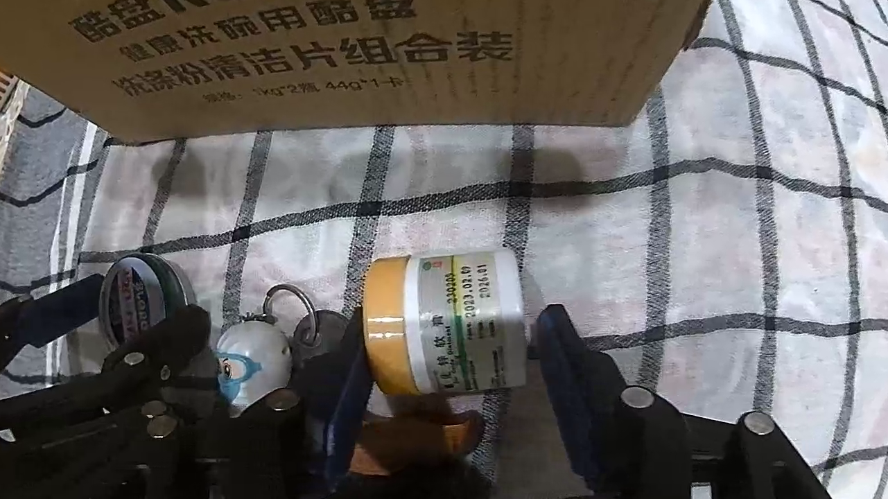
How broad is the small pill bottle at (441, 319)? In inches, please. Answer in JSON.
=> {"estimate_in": 1.5}
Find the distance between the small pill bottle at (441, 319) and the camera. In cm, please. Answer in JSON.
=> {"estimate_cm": 9.9}
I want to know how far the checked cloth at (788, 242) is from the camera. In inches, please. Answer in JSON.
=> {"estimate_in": 5.0}
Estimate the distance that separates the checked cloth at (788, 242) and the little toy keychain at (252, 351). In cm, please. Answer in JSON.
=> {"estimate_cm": 19.2}
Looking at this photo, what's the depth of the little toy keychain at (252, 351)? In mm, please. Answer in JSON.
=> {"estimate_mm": 114}
